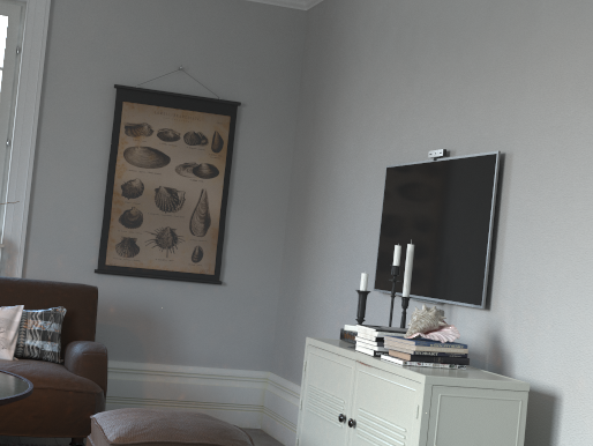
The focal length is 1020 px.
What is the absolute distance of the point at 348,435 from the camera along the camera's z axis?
150 inches

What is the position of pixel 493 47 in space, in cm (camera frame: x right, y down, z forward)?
(79, -70, 418)

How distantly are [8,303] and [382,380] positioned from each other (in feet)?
8.28

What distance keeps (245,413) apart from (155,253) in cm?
114

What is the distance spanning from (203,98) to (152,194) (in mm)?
667

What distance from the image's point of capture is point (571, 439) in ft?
11.1

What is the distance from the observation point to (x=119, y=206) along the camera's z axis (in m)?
6.10

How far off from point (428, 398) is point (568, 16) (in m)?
1.45

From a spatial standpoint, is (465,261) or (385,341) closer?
(385,341)

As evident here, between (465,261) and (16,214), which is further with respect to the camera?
(16,214)

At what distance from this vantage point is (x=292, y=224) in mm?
6355

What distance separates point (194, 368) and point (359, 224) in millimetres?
1618

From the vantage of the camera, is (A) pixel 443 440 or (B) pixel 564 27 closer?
(A) pixel 443 440

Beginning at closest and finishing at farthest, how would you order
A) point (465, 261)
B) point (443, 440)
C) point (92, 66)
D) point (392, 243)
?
point (443, 440), point (465, 261), point (392, 243), point (92, 66)

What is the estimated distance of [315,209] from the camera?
19.6 feet

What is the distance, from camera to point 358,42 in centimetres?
562

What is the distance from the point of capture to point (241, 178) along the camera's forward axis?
639cm

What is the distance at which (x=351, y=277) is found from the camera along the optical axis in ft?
17.5

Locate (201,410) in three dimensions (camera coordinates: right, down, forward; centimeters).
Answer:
(-59, 115, 626)

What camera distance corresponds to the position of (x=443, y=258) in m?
4.30

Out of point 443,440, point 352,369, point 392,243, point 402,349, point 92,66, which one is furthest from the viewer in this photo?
point 92,66

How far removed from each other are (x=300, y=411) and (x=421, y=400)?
114 centimetres

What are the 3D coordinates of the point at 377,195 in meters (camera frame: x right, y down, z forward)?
(0.40, -0.13, 5.13)
